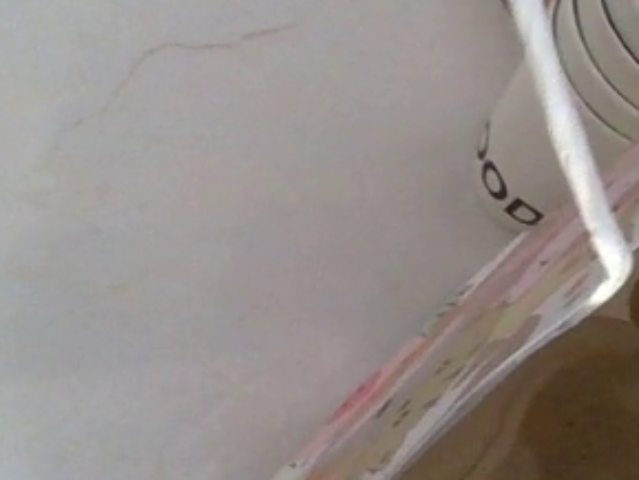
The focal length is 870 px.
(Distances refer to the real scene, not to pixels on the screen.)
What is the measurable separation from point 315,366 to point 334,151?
10.3 cm

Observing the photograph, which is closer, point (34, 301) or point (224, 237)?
point (34, 301)

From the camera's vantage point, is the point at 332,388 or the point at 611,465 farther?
the point at 332,388

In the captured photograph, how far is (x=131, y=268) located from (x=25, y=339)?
4.9 cm

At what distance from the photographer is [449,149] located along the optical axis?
1.383ft

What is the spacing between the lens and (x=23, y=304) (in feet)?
1.14

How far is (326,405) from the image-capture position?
35.8 cm

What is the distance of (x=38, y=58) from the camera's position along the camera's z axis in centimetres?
39.2

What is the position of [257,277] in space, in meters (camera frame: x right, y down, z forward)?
(-0.026, 0.016, 0.374)

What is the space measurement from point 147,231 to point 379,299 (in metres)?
0.10

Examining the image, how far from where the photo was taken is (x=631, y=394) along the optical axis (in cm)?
16.8

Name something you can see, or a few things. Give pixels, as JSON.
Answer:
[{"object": "white cord handle", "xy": [556, 87]}]

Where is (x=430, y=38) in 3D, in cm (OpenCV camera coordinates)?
(5.6, -10.0, 44.4)

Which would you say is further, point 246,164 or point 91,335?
point 246,164

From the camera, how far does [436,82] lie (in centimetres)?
43.5

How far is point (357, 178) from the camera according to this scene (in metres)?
0.40

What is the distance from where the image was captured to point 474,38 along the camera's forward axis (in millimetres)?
451

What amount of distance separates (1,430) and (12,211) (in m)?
0.09
